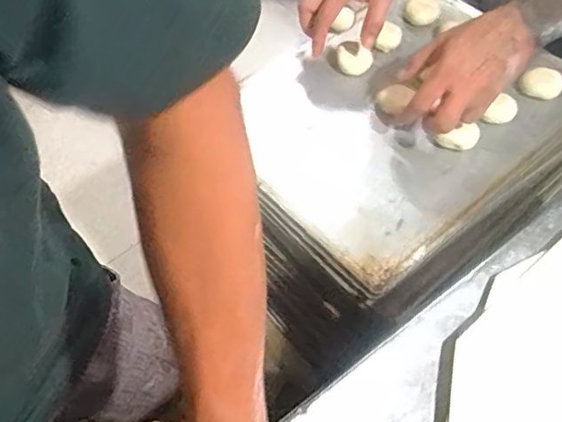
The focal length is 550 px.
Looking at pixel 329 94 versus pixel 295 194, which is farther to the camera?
pixel 329 94

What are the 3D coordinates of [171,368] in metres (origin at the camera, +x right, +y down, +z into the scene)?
(-0.154, 0.222, 0.772)

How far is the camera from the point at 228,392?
12.93 inches

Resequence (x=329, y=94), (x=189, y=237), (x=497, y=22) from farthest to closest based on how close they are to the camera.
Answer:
(x=329, y=94) → (x=497, y=22) → (x=189, y=237)

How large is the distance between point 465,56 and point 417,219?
181mm

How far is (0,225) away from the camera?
9.32 inches

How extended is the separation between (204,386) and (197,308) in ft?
0.162

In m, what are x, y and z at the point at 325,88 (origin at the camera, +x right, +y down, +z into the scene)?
(0.060, -0.167, 0.760)

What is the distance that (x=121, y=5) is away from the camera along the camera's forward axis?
20.6 centimetres

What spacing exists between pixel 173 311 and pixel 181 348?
0.024 metres

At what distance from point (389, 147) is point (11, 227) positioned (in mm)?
518

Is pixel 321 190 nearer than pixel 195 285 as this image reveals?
No

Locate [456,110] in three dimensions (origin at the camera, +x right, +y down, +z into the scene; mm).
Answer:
(195, -112, 630)

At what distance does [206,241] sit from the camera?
30.9 cm

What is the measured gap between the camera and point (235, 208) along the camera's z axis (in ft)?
1.026

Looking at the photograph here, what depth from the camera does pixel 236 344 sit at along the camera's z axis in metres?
0.325

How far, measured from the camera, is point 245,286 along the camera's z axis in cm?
32.1

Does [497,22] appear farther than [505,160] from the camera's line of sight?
No

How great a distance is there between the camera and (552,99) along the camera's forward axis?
72.6 centimetres

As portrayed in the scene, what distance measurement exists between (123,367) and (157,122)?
0.417m

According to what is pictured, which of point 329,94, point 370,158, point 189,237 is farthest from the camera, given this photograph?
point 329,94

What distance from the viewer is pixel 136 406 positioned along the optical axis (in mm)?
701

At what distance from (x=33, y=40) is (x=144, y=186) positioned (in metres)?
0.122
